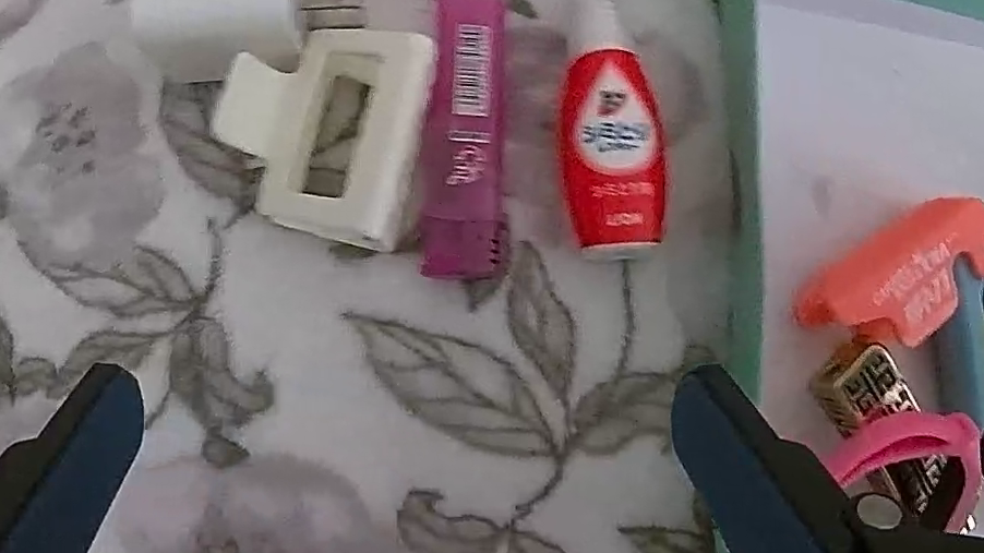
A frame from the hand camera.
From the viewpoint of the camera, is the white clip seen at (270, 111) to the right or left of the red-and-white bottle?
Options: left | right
left
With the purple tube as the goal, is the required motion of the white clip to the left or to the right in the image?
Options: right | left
right
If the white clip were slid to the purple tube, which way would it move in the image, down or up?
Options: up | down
down
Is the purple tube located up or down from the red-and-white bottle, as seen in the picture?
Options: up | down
down
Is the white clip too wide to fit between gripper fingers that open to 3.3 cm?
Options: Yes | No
Yes
